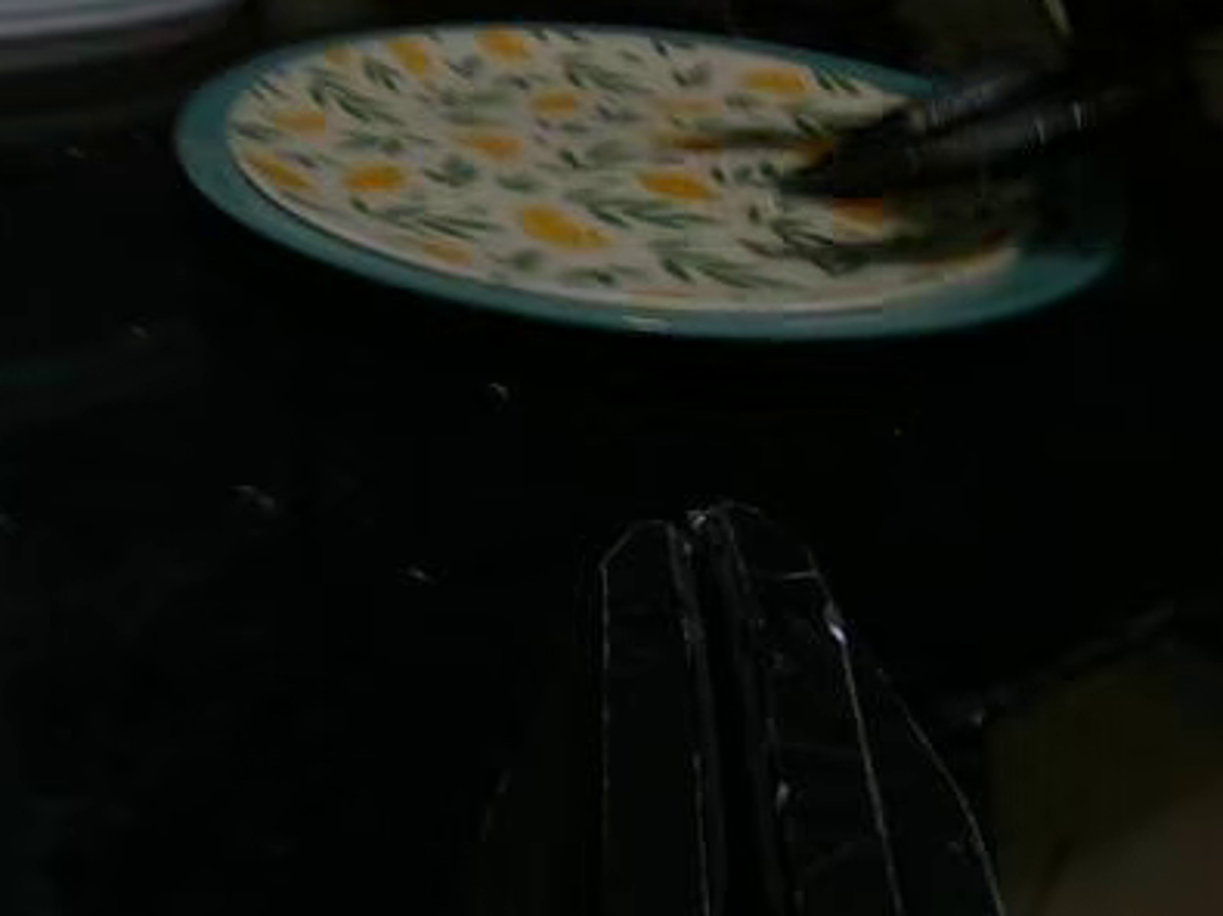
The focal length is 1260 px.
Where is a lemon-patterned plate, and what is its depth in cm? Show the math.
Pixel: (555, 171)
Opposite edges: (179, 138), (1104, 222)
Span in pixels = √((1104 − 179)² + (222 − 138)²) = 929 px
Real span ≈ 20.5 cm
Depth = focal length × real span / span in pixels = 1260 × 20.5 / 929 = 27.8 cm
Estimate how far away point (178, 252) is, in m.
0.264
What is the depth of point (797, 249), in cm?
27.0
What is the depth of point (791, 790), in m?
0.069
